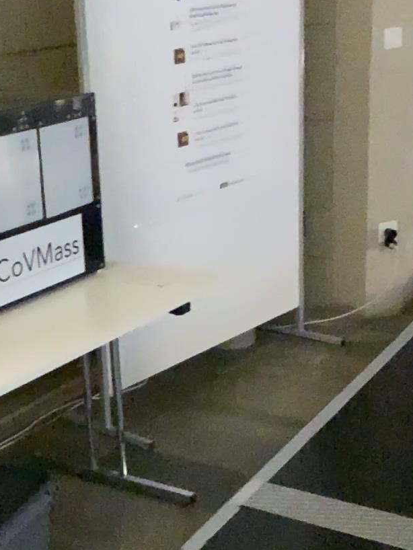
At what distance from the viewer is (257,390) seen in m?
4.07

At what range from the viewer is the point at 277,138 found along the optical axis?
4.28 m

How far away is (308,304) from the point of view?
4777mm

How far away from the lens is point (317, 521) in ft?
9.96

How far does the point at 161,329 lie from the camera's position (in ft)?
12.8

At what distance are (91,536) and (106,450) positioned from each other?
0.50m

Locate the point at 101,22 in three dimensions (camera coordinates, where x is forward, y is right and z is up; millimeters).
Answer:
(3436, -337, 807)

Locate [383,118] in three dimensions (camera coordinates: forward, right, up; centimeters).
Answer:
(463, 74, 66)

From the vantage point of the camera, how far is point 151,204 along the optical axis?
374 cm

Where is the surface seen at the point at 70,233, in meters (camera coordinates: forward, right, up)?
(2.98, -0.38, 0.11)

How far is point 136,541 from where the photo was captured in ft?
9.83

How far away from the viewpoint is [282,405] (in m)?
3.90

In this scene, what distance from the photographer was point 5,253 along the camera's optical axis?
275 centimetres
